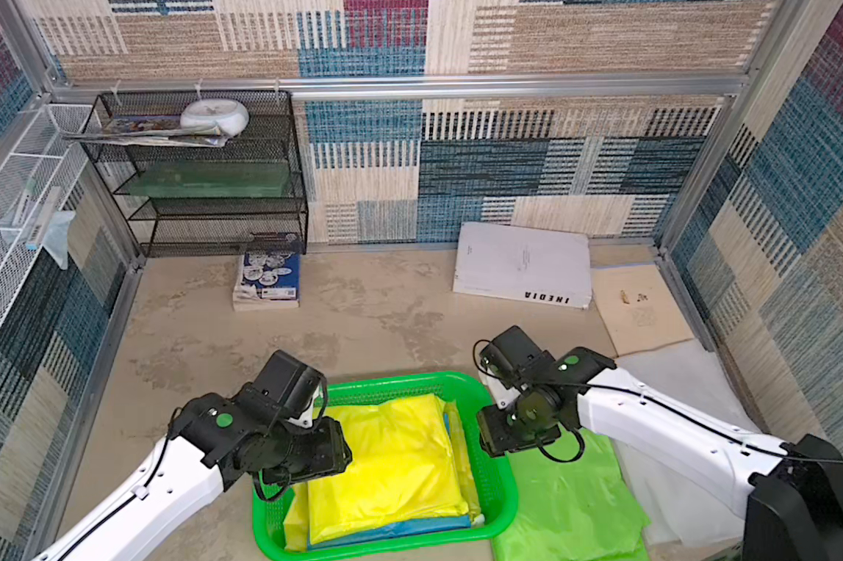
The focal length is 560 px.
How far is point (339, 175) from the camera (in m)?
1.132
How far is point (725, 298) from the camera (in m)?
1.073
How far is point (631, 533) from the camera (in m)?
0.821
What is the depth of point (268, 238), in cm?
119.9
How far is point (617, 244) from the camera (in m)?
1.267
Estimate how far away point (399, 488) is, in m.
0.821
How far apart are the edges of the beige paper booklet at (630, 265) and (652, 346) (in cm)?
19.4
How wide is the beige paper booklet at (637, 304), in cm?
16.4
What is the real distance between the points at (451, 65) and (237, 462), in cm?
74.4
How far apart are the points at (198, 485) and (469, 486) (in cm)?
50.6
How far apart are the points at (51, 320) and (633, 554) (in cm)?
100.8
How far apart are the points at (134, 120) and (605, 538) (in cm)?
100.9
